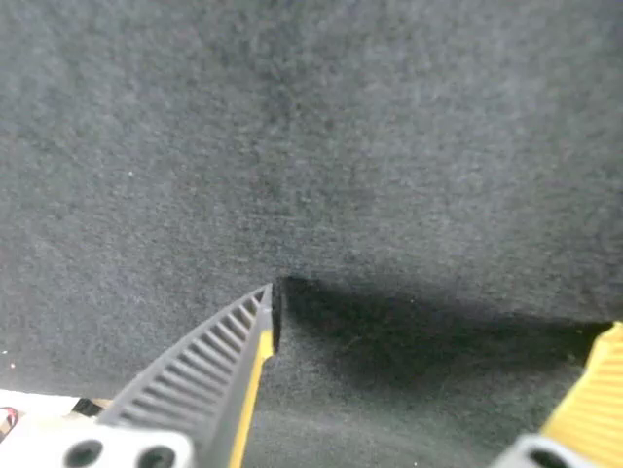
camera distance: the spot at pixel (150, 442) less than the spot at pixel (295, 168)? yes
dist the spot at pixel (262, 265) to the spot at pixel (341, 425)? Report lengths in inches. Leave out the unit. 3.2
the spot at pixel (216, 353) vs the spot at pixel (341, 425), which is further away spot at pixel (341, 425)
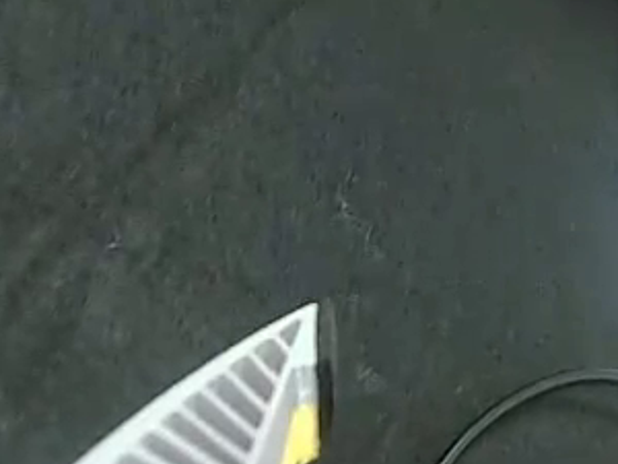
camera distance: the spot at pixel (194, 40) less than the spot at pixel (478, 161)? yes
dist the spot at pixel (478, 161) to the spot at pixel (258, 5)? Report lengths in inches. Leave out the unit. 2.9
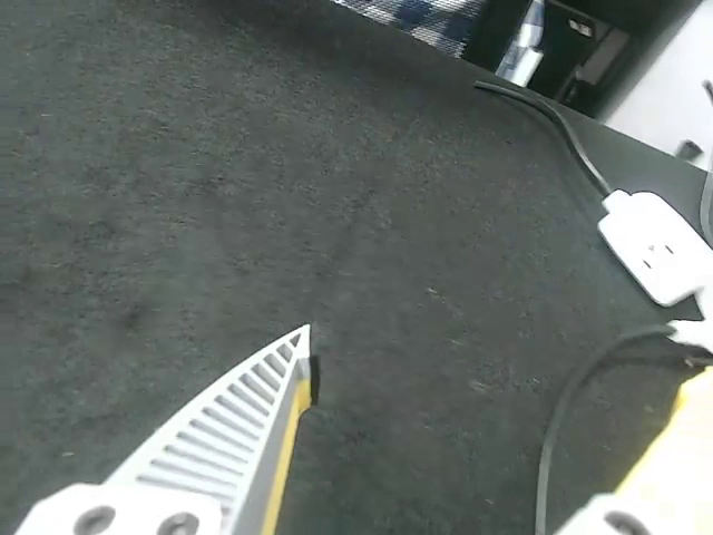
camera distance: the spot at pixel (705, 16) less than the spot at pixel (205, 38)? no
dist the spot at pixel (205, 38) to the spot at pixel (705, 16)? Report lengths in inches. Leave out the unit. 51.1
